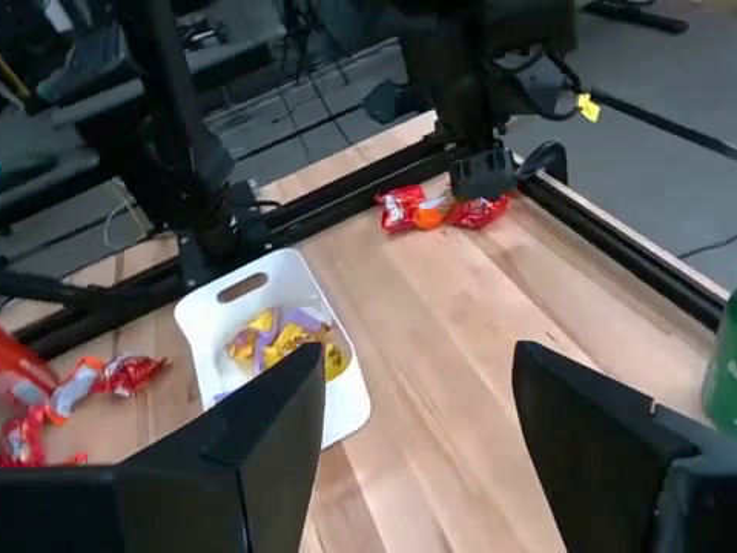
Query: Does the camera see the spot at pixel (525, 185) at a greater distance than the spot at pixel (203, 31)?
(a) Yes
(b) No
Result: b
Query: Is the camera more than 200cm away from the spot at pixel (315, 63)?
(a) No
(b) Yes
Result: b
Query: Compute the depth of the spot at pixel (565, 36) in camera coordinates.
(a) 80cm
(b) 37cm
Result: b
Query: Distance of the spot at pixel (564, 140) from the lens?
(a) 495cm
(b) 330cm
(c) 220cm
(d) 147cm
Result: c
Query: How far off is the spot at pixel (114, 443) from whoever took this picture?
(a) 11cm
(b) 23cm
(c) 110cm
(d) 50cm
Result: d
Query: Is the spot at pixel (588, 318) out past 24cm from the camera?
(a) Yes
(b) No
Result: a
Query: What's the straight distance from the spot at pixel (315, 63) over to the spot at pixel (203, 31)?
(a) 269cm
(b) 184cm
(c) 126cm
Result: a
